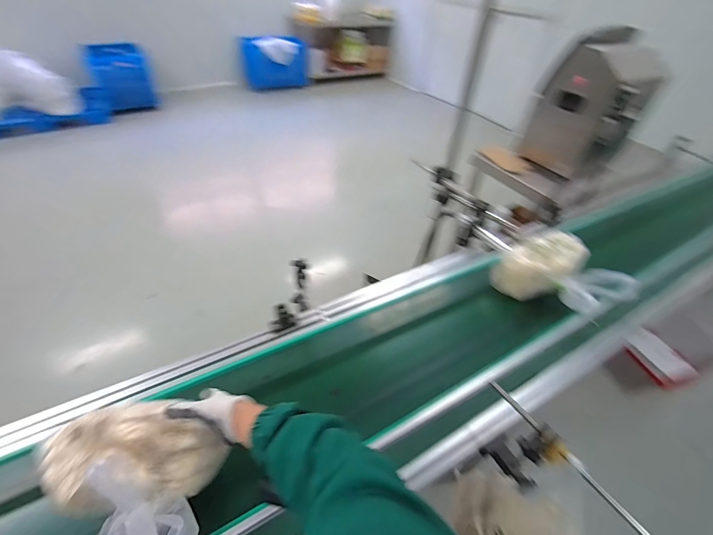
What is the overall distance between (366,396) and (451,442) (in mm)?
207

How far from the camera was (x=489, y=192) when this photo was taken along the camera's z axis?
210.1 centimetres

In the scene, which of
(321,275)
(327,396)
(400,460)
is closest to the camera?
(400,460)

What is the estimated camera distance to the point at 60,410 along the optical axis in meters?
0.704

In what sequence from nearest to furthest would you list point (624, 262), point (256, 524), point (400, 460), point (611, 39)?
point (256, 524) < point (400, 460) < point (624, 262) < point (611, 39)

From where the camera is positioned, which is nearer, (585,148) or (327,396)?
(327,396)

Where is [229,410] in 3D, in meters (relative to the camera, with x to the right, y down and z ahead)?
(-0.193, 0.217, 0.492)

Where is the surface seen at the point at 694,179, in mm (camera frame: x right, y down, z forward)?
(1609, -416, 1557)

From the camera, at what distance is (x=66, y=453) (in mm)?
482

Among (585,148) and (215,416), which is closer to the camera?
(215,416)

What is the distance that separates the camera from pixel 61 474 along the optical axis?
465 millimetres

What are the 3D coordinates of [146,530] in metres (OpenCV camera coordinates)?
(-0.253, 0.317, 0.392)

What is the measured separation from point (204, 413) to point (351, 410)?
360 millimetres

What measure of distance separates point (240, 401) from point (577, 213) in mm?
1362

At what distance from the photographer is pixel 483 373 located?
0.669 metres

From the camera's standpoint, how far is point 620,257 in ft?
3.665

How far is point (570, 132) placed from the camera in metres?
1.331

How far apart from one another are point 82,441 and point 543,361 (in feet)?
3.060

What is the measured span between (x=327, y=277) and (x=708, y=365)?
193.9 centimetres

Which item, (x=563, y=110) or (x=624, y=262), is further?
(x=563, y=110)

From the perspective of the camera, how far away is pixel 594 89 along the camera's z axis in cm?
122.3

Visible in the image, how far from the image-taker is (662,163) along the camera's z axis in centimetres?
163.3

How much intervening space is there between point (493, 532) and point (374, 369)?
40.9 centimetres
